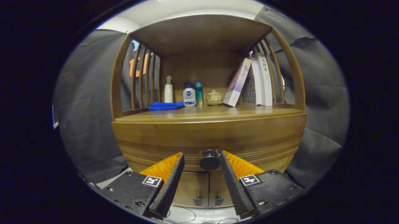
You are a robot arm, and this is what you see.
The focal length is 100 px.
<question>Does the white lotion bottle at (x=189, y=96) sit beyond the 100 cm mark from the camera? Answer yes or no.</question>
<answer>no</answer>
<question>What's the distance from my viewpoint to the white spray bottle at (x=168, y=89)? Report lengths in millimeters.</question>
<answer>480</answer>
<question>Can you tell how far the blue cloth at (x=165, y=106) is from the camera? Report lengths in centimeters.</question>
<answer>39.4</answer>
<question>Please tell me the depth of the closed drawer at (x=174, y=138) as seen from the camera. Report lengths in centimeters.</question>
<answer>18.6</answer>
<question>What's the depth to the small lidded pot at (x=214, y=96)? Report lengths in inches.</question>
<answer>17.1</answer>
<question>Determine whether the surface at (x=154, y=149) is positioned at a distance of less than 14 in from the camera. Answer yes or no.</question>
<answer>yes</answer>
